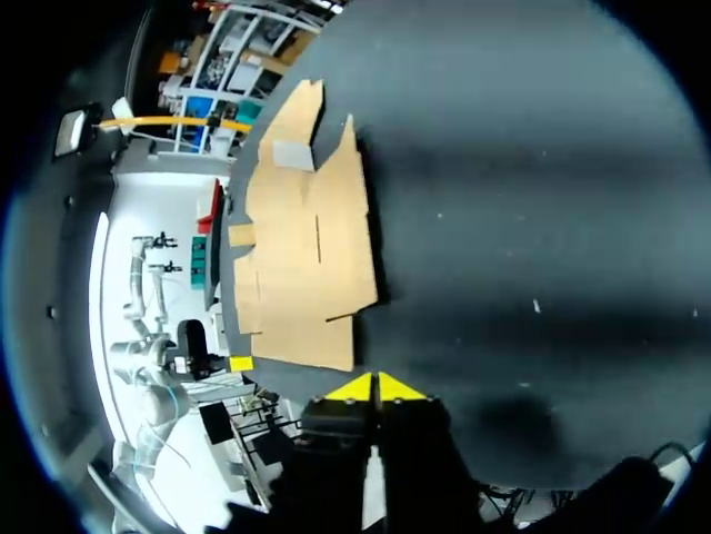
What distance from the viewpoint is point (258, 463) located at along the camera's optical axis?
7.655ft

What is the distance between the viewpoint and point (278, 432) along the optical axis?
2.184 m

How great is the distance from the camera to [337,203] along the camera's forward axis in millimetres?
171

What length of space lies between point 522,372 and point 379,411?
6.4cm

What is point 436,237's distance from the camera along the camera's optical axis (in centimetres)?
11.4

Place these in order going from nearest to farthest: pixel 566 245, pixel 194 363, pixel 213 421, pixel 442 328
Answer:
1. pixel 566 245
2. pixel 442 328
3. pixel 194 363
4. pixel 213 421

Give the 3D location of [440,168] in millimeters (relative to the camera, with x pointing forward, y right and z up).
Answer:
(109, 37, 63)

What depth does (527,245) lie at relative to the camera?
0.081 metres

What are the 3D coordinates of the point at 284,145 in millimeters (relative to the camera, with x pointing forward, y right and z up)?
(181, -82, 133)

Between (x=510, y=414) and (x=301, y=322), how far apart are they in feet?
0.621

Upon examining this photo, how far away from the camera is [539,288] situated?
0.078m

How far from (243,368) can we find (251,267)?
0.171 meters

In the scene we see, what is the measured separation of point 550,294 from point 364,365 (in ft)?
0.404

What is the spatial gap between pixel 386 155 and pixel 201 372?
424 mm

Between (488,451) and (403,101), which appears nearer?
(488,451)

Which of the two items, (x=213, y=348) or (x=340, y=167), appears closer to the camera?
(x=340, y=167)

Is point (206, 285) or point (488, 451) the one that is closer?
point (488, 451)

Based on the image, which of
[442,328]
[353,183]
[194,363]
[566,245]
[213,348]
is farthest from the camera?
[213,348]

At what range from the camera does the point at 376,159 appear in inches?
5.65

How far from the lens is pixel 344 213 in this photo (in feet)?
0.536

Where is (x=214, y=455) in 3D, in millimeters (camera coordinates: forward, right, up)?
(1966, -2127, -2298)

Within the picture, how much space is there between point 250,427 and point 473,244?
2731 millimetres

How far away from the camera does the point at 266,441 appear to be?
2059 millimetres
